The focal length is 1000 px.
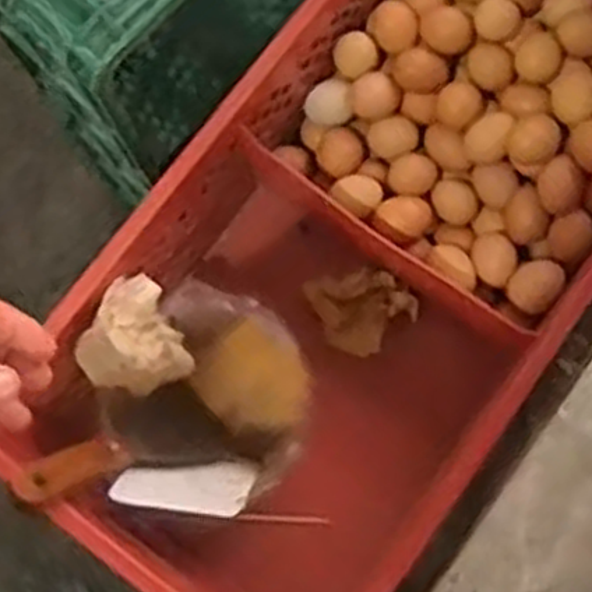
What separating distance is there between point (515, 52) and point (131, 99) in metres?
0.414

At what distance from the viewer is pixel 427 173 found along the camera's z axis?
0.889 metres

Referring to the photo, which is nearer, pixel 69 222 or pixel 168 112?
pixel 168 112

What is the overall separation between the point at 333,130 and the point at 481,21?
0.166m

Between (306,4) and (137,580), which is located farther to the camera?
(306,4)

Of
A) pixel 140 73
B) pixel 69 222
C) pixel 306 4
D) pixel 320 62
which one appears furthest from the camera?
pixel 69 222

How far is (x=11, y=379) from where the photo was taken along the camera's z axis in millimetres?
427

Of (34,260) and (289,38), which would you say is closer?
(289,38)

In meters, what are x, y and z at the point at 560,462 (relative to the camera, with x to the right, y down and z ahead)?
(0.147, 0.092, 0.547)

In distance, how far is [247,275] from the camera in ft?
3.227

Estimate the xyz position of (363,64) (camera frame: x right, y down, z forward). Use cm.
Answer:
(6.1, -20.8, 88.6)

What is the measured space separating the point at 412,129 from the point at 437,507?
1.155 feet

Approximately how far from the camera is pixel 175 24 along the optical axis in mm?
1060

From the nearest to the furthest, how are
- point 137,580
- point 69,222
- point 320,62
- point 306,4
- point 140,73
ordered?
point 137,580 < point 306,4 < point 320,62 < point 140,73 < point 69,222

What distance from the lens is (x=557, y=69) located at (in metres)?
0.861

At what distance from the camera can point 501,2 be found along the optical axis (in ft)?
2.857

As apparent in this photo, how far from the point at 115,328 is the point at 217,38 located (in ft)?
1.400

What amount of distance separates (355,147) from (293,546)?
0.370 metres

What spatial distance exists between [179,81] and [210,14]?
0.080 metres

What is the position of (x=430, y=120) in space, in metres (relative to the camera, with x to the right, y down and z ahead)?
(0.122, -0.159, 0.893)

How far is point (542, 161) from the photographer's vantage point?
0.847 meters

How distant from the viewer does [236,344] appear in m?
0.844

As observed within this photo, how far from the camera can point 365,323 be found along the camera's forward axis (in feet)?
2.969
